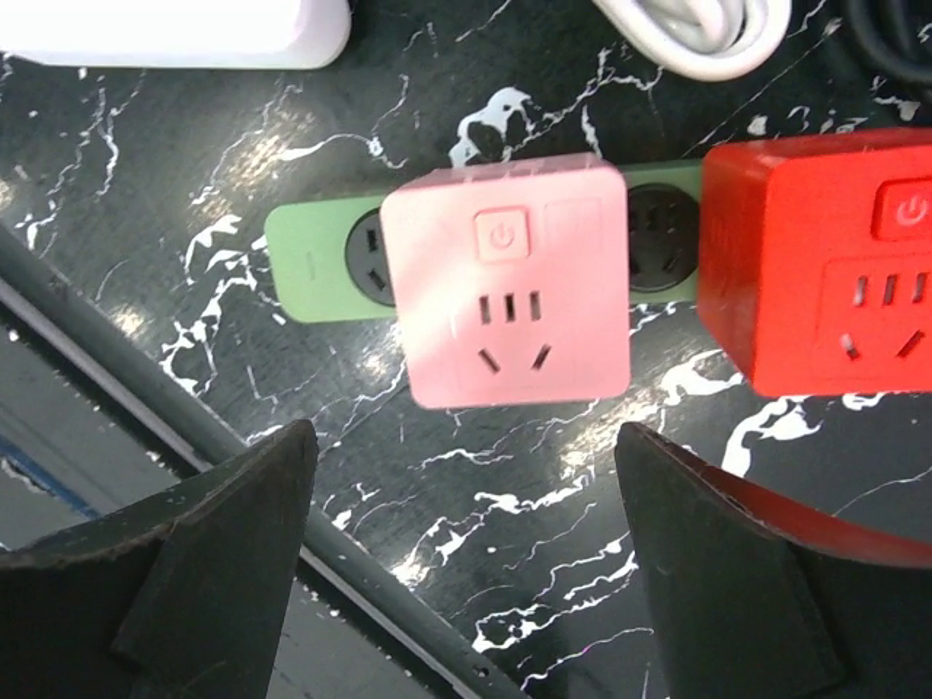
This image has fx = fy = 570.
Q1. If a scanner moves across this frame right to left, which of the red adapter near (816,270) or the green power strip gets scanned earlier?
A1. the red adapter

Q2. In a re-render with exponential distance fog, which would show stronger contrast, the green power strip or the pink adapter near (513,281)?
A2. the pink adapter

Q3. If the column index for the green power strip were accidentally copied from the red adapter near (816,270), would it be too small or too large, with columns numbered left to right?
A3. too large

